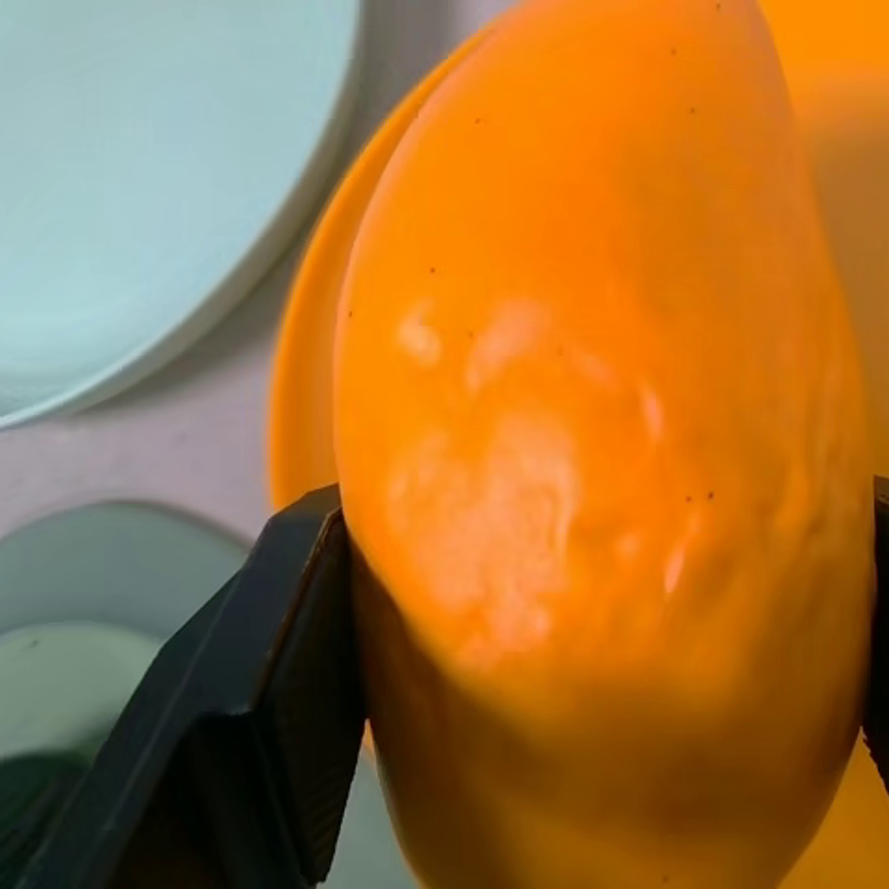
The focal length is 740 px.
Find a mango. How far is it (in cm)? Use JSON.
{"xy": [604, 449], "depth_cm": 6.0}
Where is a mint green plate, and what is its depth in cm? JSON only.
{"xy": [62, 612], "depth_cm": 17.0}
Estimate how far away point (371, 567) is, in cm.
7.0
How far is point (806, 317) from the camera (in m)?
0.07
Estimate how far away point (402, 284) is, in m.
0.07
